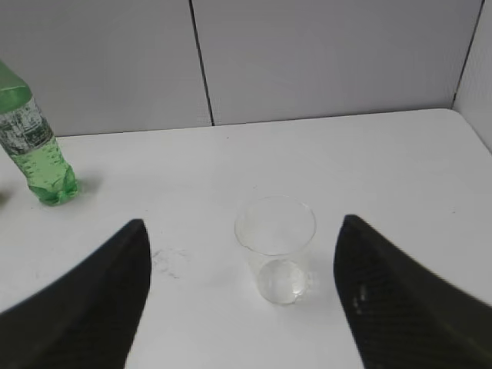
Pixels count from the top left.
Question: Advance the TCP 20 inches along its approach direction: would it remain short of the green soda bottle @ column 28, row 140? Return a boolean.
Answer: false

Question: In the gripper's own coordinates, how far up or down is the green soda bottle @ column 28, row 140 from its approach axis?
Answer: 3.3 inches down

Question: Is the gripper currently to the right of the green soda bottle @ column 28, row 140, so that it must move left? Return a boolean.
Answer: true

